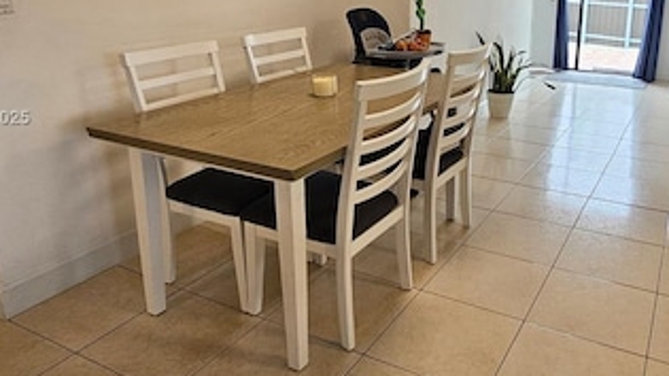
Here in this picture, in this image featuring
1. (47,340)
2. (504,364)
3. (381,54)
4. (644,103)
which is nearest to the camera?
(504,364)

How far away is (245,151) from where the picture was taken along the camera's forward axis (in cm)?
180

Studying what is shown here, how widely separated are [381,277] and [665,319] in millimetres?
1146

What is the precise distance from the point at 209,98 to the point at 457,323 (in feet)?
4.48

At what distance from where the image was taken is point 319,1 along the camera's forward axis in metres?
3.57

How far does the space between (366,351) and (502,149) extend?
7.41 feet

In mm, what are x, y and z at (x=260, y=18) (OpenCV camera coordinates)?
(-391, -947, 3147)

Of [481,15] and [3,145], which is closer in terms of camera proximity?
[3,145]

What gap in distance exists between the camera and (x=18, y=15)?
7.25 feet

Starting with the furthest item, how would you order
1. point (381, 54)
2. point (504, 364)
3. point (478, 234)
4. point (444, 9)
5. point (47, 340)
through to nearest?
point (444, 9) → point (381, 54) → point (478, 234) → point (47, 340) → point (504, 364)

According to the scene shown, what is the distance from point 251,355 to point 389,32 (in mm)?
2360

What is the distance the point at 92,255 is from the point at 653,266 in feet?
7.97

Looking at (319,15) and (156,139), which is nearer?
(156,139)

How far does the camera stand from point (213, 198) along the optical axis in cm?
213

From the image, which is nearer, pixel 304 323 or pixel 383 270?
pixel 304 323

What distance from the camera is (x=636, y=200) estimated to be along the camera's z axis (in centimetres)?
297

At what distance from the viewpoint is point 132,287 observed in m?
2.57

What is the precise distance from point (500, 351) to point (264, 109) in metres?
1.26

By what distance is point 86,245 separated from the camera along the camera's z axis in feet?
8.67

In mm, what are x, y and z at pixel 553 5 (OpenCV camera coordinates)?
(2749, -2288, 6500)

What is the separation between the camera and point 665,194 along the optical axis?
3.02 m

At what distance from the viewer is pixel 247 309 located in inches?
91.2

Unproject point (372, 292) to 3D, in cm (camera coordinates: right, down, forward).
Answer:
(18, 42, 238)
